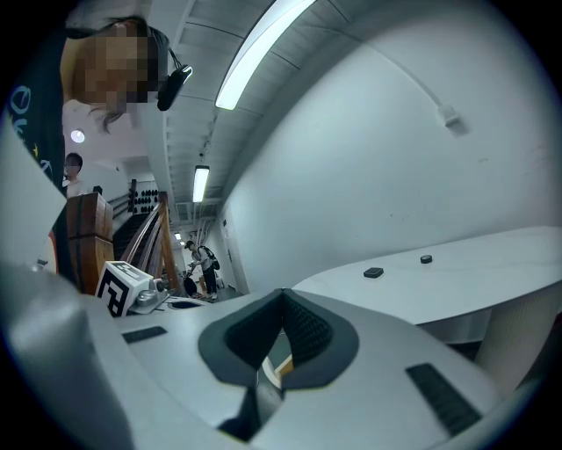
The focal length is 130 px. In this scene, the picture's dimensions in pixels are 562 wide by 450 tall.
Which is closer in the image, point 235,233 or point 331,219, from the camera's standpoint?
point 331,219

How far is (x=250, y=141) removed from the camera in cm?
186.5

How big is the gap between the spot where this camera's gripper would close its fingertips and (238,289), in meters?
3.947

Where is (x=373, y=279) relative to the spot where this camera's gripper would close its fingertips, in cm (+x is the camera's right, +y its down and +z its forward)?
(39.4, 17.6, 36.1)

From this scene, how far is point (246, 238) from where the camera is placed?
2378 millimetres

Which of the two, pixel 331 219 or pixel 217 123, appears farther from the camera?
pixel 217 123

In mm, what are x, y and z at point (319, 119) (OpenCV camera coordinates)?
(321, -886, 923)

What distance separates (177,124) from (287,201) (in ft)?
5.973

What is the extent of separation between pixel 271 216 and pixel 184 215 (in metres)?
4.044

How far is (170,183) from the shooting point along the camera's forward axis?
2.199 metres

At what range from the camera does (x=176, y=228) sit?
4.336 m

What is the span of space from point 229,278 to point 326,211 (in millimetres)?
4031

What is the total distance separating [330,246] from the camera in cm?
102.4

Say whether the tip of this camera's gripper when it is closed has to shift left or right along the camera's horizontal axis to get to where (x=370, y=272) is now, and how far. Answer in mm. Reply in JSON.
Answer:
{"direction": "right", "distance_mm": 399}

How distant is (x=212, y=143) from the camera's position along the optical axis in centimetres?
181.7

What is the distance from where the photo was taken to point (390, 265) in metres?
0.513

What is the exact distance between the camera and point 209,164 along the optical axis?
2.309m

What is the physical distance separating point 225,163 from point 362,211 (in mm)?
2622

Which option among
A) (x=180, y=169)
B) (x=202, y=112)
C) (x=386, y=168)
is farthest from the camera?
(x=180, y=169)

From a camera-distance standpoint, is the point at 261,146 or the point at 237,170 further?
the point at 237,170

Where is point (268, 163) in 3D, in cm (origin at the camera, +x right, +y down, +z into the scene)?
(-15.8, -75.2, 156.3)

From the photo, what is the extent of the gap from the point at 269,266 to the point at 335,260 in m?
1.091

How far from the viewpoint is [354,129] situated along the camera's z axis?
73.1 centimetres

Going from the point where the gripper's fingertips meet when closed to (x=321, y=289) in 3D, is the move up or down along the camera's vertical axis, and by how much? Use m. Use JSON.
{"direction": "down", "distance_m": 0.242}

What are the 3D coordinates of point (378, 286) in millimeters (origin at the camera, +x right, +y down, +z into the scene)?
(361, 228, 400)

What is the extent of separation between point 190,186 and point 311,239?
316.5 centimetres

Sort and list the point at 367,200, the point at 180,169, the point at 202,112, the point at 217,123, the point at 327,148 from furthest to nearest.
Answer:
the point at 180,169 → the point at 217,123 → the point at 202,112 → the point at 327,148 → the point at 367,200
